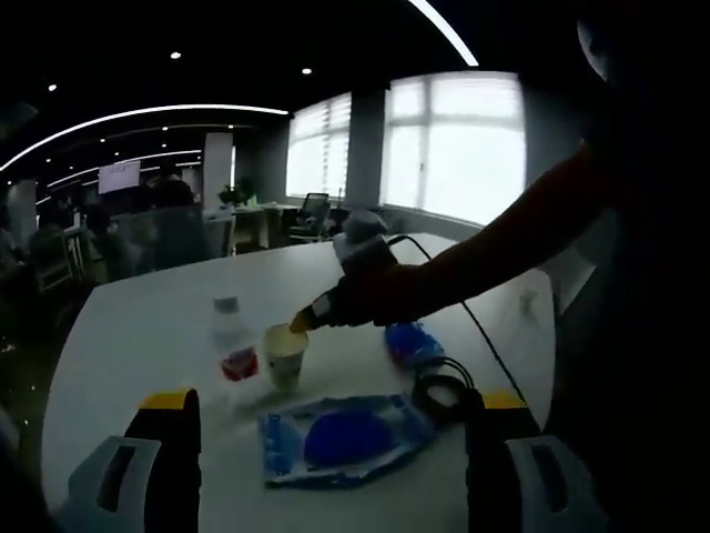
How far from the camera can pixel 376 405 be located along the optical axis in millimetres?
301

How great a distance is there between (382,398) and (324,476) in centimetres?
14.9

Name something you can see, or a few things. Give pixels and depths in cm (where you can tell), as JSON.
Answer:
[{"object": "clear plastic bag", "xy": [342, 436]}, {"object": "pale paper cup", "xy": [284, 353], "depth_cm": 29.7}, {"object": "coiled black cable", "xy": [444, 392]}, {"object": "red label", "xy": [239, 363], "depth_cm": 26.8}, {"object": "small blue packet", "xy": [413, 341], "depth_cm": 41.2}, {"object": "white tabletop", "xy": [143, 322], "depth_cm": 43.4}]

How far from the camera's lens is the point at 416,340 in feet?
1.353

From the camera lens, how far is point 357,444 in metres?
0.241

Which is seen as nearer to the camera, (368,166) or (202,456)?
(202,456)

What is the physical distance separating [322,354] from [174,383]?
0.906ft

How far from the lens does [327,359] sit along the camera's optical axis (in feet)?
1.300

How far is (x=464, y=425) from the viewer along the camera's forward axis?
257mm

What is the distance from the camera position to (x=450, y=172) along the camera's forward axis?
1974 millimetres

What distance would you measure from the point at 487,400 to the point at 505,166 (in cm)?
220.5

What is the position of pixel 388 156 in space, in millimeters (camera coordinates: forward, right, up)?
(2489, 536, 1478)

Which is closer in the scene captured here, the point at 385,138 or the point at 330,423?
the point at 330,423

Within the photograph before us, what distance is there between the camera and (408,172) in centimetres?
236.8

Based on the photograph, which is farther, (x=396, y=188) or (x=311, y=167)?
(x=311, y=167)

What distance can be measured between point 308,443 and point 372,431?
83 millimetres

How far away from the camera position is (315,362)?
38.5 centimetres

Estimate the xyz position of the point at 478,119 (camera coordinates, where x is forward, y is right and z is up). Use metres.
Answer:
(1.512, 1.240, 1.476)
